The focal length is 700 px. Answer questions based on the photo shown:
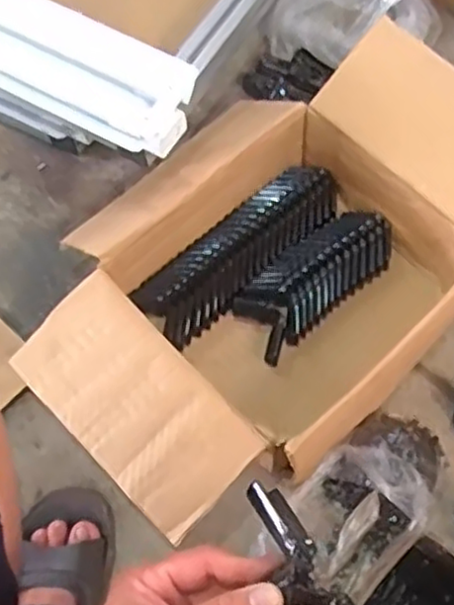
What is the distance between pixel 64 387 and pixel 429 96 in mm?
513

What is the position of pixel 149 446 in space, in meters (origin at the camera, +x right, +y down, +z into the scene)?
(-0.073, 0.137, 0.672)

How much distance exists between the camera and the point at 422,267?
2.843 feet

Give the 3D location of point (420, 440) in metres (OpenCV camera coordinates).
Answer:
(0.214, 0.152, 0.757)

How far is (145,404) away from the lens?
27.16 inches

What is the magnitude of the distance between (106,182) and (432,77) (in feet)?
1.45

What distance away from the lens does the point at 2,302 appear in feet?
2.97

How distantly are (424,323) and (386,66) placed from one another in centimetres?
31.0

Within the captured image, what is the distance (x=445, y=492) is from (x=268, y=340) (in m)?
0.26

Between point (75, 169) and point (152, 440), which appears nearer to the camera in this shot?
point (152, 440)

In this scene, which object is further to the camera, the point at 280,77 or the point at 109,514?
the point at 280,77

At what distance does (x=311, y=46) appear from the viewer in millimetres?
1013

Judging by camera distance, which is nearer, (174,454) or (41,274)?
(174,454)

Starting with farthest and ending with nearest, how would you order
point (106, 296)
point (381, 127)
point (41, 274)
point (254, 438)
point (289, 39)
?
point (289, 39) → point (41, 274) → point (381, 127) → point (106, 296) → point (254, 438)

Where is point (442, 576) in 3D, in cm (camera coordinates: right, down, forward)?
(22.1, 28.2, 70.1)

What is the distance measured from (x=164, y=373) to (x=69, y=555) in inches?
8.67

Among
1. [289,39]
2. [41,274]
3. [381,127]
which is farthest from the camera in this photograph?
[289,39]

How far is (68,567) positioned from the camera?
0.73 m

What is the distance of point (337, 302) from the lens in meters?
0.85

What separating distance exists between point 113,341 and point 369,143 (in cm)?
37.3

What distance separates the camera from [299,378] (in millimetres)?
818

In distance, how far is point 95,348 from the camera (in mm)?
720

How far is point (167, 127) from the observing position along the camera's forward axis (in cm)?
76.5
